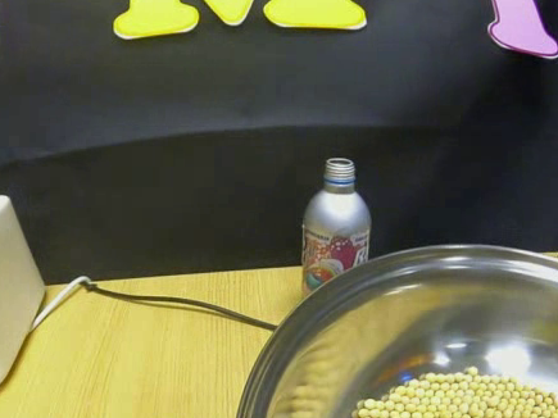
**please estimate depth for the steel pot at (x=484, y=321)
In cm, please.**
22.0 cm from the camera.

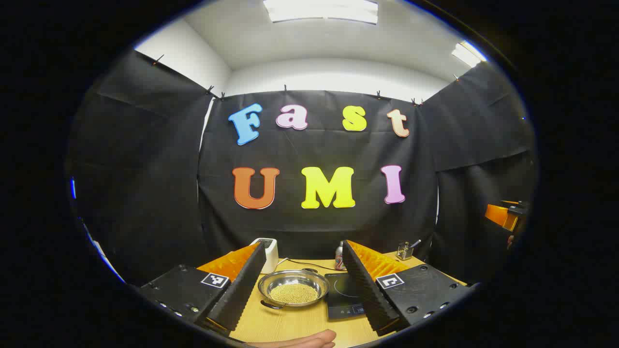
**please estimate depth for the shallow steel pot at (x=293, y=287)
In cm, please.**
47.8 cm from the camera.

